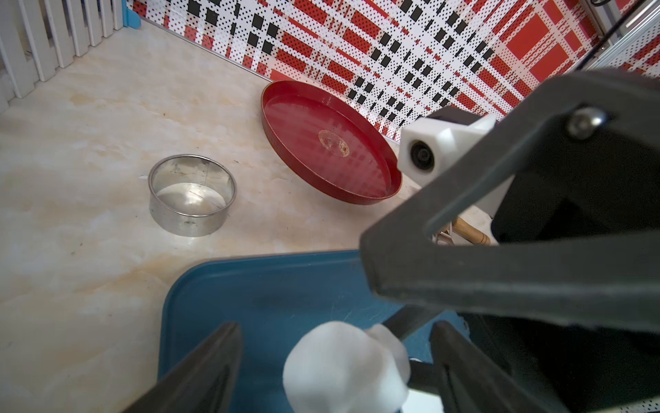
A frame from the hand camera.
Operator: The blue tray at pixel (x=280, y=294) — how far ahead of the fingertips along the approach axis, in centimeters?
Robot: 9.8 centimeters
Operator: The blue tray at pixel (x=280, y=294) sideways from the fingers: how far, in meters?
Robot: left by 0.050 meters
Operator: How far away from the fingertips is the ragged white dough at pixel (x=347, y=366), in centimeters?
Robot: 1.2 centimeters
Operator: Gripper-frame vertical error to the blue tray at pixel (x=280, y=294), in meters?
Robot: down by 0.084 meters
